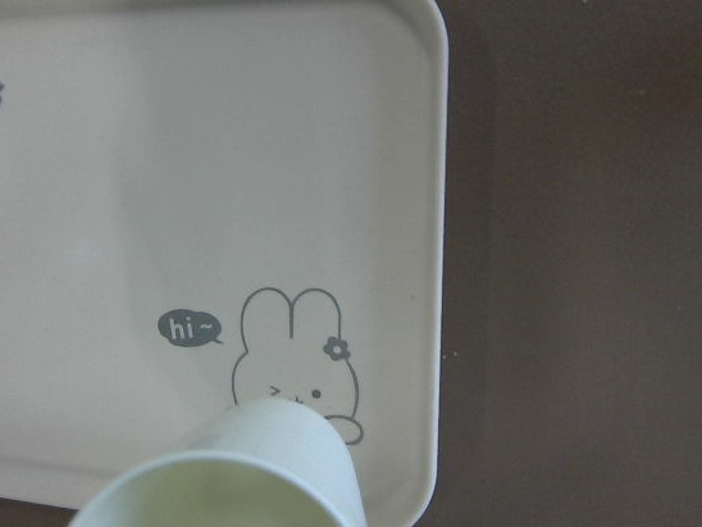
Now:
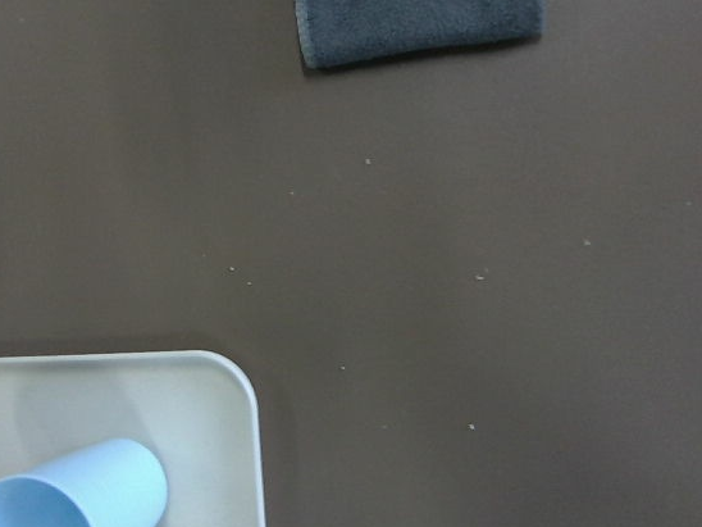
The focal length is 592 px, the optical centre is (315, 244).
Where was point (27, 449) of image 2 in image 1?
[76, 134]
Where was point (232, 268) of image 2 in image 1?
out of view
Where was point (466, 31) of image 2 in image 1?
out of view
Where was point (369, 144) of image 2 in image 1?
out of view
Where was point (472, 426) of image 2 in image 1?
out of view
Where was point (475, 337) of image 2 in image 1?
out of view
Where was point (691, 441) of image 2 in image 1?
out of view
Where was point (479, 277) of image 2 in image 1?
out of view
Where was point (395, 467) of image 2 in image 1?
[648, 155]
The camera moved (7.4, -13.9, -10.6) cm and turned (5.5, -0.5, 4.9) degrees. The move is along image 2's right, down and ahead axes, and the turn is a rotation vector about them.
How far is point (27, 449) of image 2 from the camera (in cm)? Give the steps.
In image 1: (76, 134)
Lens distortion: small
With the camera's turn undone = (76, 134) rotated by (-5.5, 0.5, -4.9) degrees = (79, 212)
Parallax in y = 212 − 449 = -237 px
Pixels from centre = 212 − 244 = -32 px
Depth = (focal length × move down − pixels from centre × move ahead) ÷ parallax = (592 × (-13.9) − (-32) × (-10.6)) ÷ (-237) = (-8228.8 − 339.2) ÷ (-237) = -8568 ÷ (-237) = 36.2 cm
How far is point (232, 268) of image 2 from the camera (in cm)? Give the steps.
In image 1: out of view, so can't triangulate
Depth ≈ 33.3 cm
